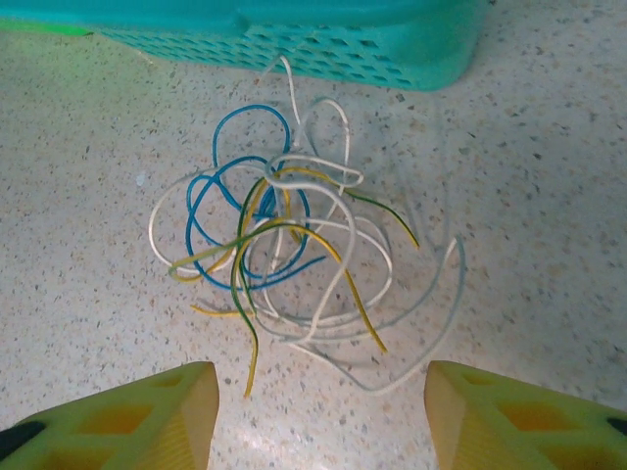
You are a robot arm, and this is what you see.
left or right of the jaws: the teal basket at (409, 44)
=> Right, judging by the image.
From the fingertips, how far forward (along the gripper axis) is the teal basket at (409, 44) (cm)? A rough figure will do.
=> Still 6 cm.
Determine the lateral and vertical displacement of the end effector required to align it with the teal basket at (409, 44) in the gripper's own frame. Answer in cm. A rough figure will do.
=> Go 3 cm right and 7 cm up.
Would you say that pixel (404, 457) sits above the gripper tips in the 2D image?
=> No.
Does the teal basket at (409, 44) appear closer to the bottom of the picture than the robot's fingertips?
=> No.
